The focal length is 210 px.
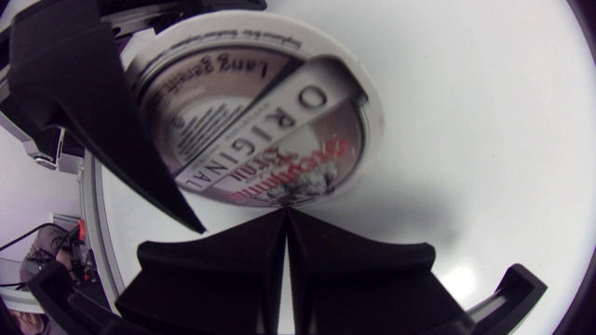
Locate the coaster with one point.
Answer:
(251, 121)

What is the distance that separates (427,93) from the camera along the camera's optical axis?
0.09m

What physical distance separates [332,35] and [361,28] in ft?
0.07

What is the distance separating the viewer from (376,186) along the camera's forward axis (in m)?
0.10

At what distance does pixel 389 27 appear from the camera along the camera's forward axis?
4.24 inches

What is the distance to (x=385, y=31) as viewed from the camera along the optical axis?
0.11m

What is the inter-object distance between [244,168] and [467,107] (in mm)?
119

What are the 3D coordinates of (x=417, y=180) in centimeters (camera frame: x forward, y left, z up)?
(9.0, -6.3, -1.1)

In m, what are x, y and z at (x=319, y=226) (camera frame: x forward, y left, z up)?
(0.091, -0.013, -0.032)

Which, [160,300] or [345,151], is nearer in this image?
[160,300]

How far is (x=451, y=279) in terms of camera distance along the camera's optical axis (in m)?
0.07

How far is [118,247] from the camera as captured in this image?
0.696ft

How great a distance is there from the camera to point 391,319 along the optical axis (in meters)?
0.03

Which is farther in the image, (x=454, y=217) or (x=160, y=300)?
(x=454, y=217)

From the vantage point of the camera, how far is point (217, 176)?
0.287 feet

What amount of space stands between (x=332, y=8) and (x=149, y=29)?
0.40 metres

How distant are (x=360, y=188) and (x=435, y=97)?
6.5cm

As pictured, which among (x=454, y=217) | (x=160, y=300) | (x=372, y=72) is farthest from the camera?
(x=372, y=72)
